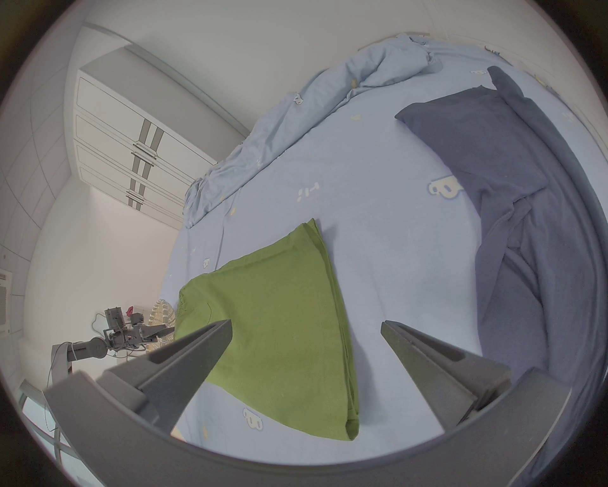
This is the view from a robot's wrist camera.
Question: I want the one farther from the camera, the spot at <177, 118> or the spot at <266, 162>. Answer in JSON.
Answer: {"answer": "spot at <177, 118>"}

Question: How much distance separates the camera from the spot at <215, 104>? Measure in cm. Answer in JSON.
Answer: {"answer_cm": 102.9}

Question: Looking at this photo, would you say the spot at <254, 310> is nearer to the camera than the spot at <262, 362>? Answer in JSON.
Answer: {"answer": false}

